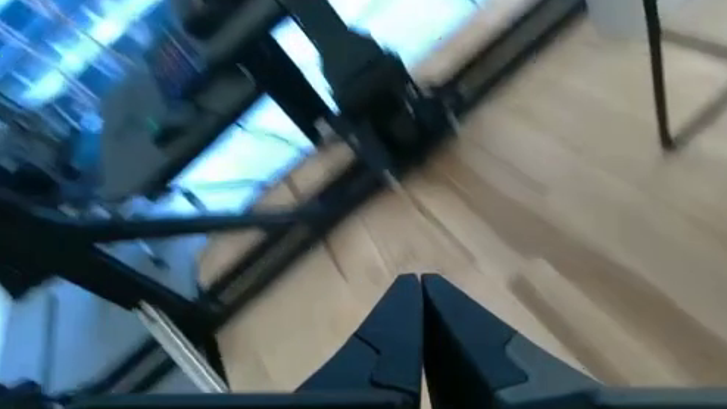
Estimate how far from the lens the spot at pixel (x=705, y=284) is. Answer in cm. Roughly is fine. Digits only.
36

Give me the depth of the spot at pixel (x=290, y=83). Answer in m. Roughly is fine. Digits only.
0.71

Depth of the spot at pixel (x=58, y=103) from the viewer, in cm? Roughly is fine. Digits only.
272

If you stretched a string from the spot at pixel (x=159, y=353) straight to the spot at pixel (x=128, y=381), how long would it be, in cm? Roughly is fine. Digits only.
6

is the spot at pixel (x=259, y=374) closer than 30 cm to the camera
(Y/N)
N.

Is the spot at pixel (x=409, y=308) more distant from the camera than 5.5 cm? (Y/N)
Y.

